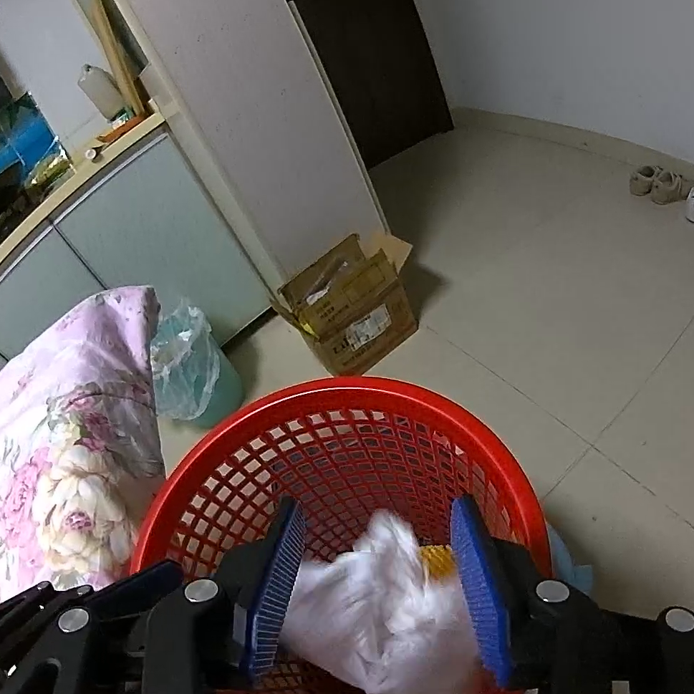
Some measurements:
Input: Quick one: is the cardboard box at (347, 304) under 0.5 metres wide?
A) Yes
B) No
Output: A
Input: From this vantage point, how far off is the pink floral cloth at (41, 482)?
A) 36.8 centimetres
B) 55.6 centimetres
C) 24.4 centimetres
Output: C
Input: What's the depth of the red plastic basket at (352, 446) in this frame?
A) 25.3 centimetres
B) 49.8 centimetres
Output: A
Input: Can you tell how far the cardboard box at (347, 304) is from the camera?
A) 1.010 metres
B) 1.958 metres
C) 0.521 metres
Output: A
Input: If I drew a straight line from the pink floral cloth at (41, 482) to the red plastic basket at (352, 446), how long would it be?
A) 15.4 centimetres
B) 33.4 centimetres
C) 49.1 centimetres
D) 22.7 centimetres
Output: D
